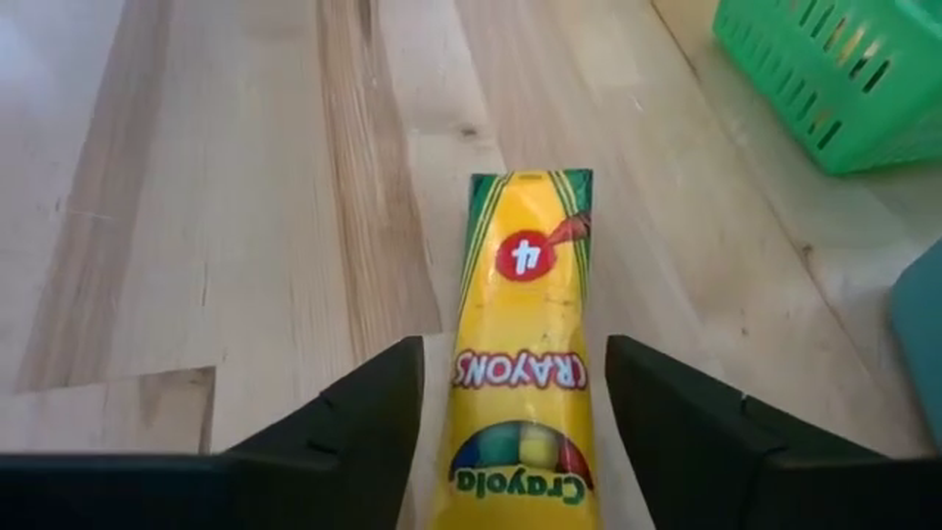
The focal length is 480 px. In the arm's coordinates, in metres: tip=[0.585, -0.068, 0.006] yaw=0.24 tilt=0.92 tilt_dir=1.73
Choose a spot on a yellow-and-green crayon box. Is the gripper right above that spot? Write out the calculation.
Yellow-and-green crayon box: at (524, 318)
Spot straight below the gripper: (519, 352)
Error right in the image ≈ 0.000 m
Error up in the image ≈ 0.006 m
Image right, in the arm's axes = (cos(yaw), sin(yaw)) = (cos(0.24), sin(0.24)) = (0.971, 0.238)
Image up, in the arm's axes = (-sin(yaw), cos(yaw)) = (-0.238, 0.971)
Move = error right × image right + error up × image up = 0.000 × (0.971, 0.238) + 0.006 × (-0.238, 0.971) = (-0.001, 0.006) m
Target = tip + move = (0.585, -0.068) + (-0.001, 0.006) = (0.584, -0.062) m
Distance to move = √((-0.001)² + 0.006²) = 0.006 m
Lined up (within 0.02 m)? 0.006 < 0.02, so yes
